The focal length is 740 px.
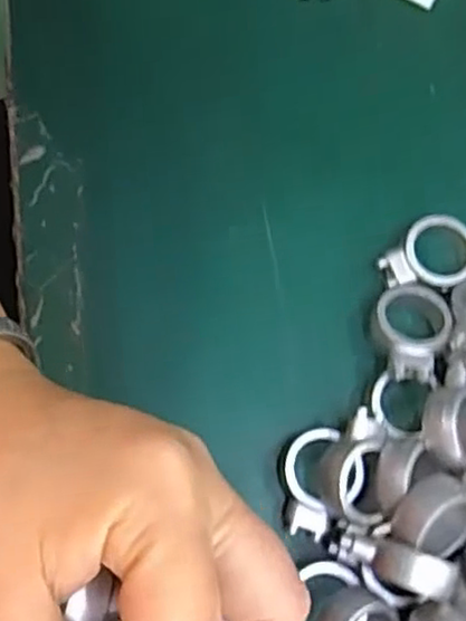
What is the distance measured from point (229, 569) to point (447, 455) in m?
0.08

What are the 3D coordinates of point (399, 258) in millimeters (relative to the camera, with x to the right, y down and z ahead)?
(58, -18, 261)

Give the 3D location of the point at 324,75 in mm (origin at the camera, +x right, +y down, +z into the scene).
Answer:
(37, -95, 299)

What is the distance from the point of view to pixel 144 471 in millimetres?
165

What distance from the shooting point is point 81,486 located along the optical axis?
6.44 inches

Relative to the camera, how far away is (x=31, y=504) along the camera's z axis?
0.16 m

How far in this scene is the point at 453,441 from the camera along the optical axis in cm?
23.0

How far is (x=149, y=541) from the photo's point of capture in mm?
161

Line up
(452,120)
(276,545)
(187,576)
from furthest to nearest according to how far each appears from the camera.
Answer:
(452,120) > (276,545) > (187,576)

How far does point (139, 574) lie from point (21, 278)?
0.13 metres

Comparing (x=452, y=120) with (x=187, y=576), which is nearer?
(x=187, y=576)

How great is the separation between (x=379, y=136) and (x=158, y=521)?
0.18 metres

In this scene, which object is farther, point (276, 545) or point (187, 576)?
point (276, 545)

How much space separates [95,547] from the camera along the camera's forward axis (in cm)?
16.4

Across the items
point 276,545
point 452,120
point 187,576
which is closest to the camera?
point 187,576

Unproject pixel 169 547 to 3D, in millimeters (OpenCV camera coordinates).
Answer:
(-14, 51, 161)

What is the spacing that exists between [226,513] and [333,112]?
0.17 m

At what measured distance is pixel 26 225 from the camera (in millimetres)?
263

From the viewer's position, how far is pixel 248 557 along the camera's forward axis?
181 millimetres

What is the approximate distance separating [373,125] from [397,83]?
0.066 feet

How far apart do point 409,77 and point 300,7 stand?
2.10 inches

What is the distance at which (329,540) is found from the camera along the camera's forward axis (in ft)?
0.78
